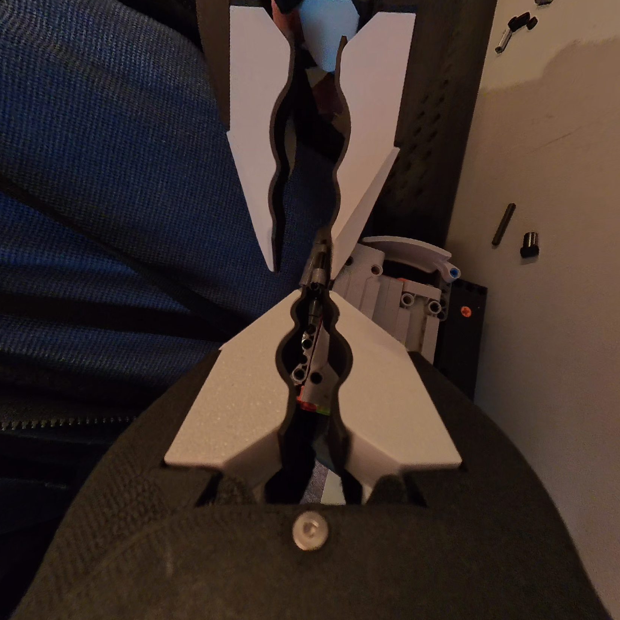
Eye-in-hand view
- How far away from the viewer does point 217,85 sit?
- Approx. 128 millimetres
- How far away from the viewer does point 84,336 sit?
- Approx. 169 millimetres
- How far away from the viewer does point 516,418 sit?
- Approx. 168 millimetres
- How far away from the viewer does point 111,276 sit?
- Approx. 176 millimetres
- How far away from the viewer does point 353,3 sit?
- Approx. 118 millimetres
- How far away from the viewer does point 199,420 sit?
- Approx. 71 millimetres
